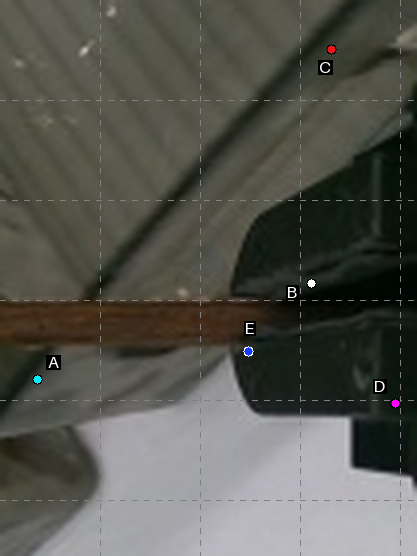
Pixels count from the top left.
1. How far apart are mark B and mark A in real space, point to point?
9.9 centimeters
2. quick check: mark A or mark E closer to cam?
mark E
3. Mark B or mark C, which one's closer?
mark B
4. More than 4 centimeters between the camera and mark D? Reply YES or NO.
YES
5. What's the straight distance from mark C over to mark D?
8.3 centimeters
